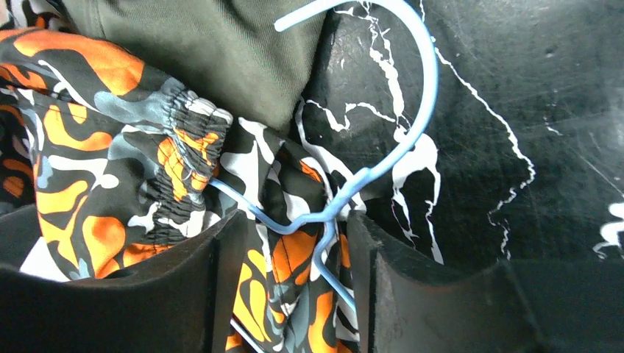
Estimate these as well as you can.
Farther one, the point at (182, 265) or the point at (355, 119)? the point at (355, 119)
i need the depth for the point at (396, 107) 11.7 cm
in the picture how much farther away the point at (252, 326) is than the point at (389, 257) 12.8 cm
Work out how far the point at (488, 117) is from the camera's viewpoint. 9.9 cm
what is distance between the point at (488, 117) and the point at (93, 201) 17.8 cm
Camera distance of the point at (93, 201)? 15.8 cm
